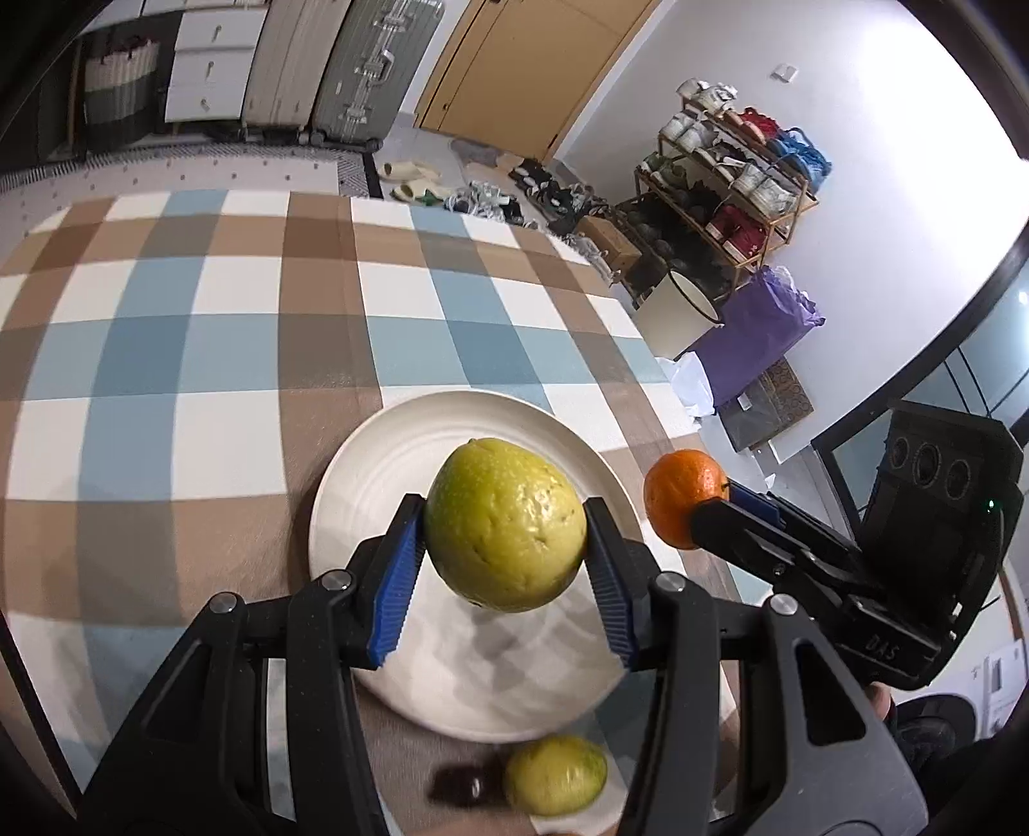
<question>How much distance lies between the white plate at (361, 489) and the shoe rack at (727, 186), point to point?</question>
<answer>about 183.3 cm</answer>
<question>How much distance lies between the yellow-green guava at (505, 525) and the checkered tabletop at (193, 334), point to point?</question>
<answer>about 28.2 cm</answer>
<question>how far away is the yellow-green guava at (505, 525) from the camera in this shot</question>
<answer>about 10.7 cm</answer>
<question>The yellow-green guava at (505, 525) — how wide is it in reality?</question>
<answer>about 5.1 cm</answer>
